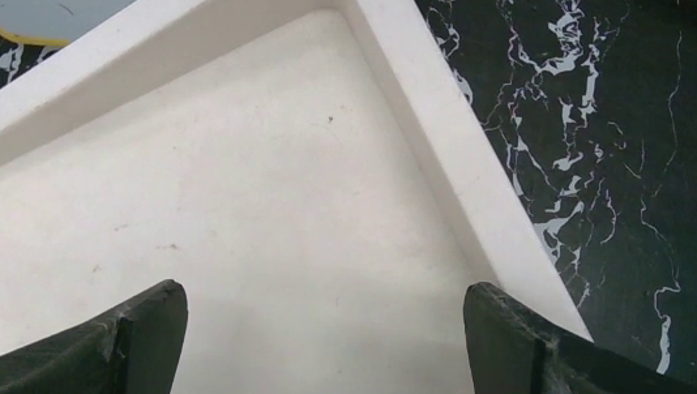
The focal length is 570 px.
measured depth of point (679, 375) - 0.39 metres.
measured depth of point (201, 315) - 0.18 metres.
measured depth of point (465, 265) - 0.17 metres.
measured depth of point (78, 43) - 0.19 metres.
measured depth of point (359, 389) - 0.17 metres.
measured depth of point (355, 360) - 0.17 metres.
